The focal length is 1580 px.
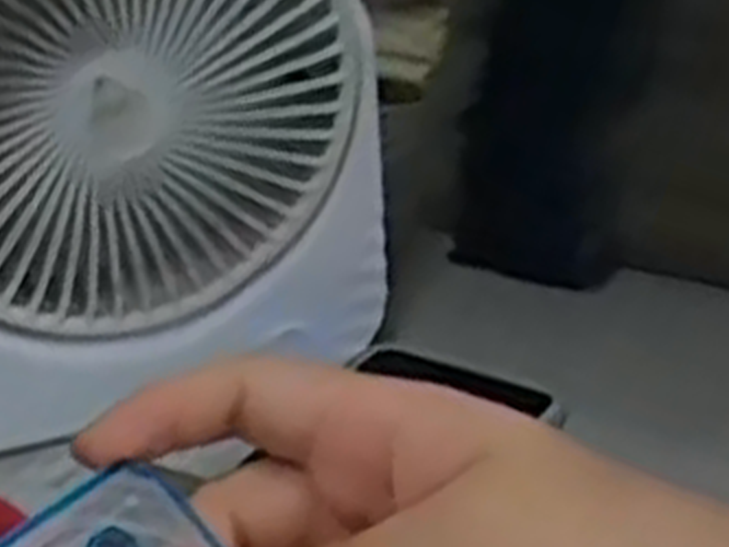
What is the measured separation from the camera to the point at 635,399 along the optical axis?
0.57 metres

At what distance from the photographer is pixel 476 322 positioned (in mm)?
616

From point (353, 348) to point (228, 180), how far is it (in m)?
0.09

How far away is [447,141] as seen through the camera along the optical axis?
0.66 meters

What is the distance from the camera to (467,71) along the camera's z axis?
2.066 ft

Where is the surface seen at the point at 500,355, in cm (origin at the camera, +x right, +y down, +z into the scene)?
(5.0, 3.0, 58.6)

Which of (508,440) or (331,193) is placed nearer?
(508,440)

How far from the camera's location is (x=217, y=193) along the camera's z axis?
0.54 meters

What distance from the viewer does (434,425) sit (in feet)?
1.12

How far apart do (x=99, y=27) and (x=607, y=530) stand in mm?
256

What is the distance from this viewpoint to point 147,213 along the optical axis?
0.53 metres

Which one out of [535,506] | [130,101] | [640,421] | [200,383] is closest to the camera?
[535,506]

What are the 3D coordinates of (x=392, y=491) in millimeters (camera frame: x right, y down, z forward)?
(6, 47, 343)

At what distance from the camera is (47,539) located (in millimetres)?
332

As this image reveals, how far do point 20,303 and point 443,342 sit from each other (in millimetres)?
161

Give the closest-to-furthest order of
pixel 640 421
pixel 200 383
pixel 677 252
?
pixel 200 383 → pixel 640 421 → pixel 677 252

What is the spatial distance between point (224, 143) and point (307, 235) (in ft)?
0.17

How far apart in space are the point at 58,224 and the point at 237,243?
0.07 m

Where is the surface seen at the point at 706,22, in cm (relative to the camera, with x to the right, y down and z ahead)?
(12.5, -9.2, 58.9)

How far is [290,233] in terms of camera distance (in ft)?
1.84

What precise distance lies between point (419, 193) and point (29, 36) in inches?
9.58

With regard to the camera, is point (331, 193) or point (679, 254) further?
point (679, 254)

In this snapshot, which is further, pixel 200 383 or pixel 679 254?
pixel 679 254
